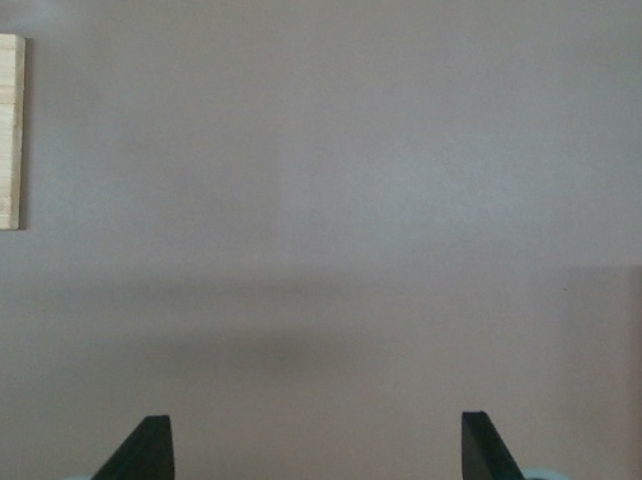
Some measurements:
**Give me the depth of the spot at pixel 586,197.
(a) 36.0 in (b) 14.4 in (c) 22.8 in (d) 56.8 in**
(c)

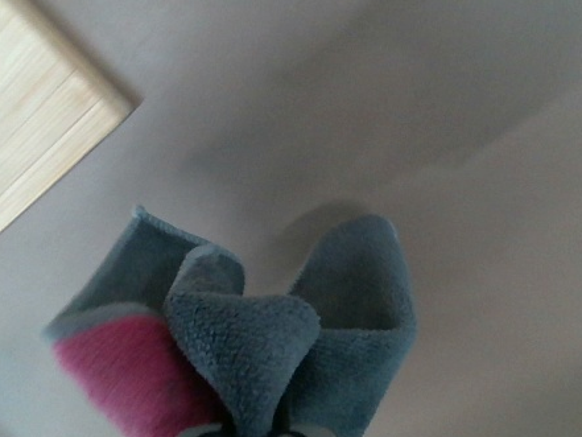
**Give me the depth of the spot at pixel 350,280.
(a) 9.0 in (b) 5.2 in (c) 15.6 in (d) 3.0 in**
(a)

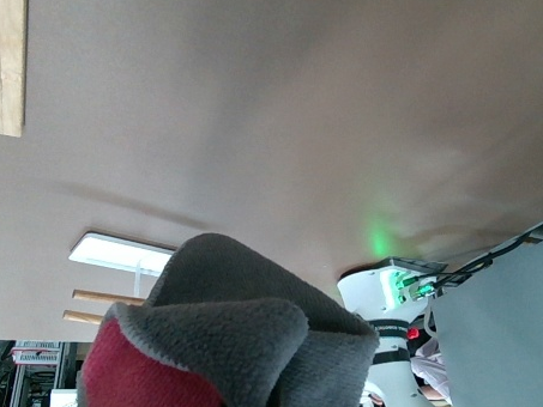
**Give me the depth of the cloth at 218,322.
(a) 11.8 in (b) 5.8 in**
(b)

